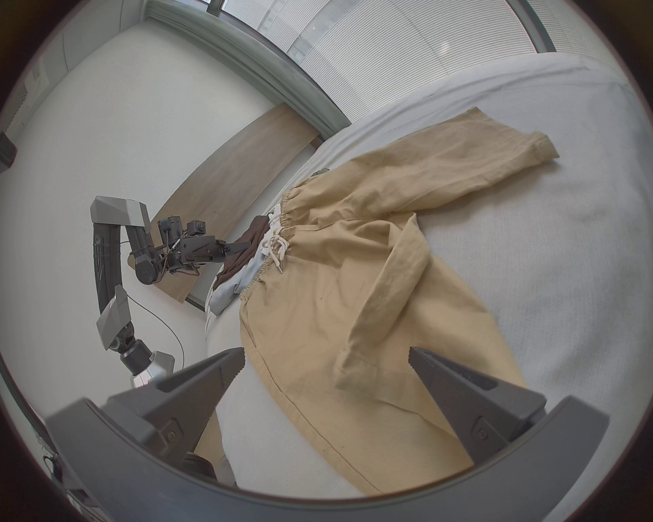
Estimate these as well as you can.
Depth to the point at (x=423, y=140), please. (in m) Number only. 0.211
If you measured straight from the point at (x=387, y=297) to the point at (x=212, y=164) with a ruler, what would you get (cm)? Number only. 116.2
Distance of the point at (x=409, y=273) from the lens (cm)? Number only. 11.5
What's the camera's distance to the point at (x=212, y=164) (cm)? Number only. 83.3
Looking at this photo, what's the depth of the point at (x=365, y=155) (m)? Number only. 0.278
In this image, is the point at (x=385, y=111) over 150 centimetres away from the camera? no
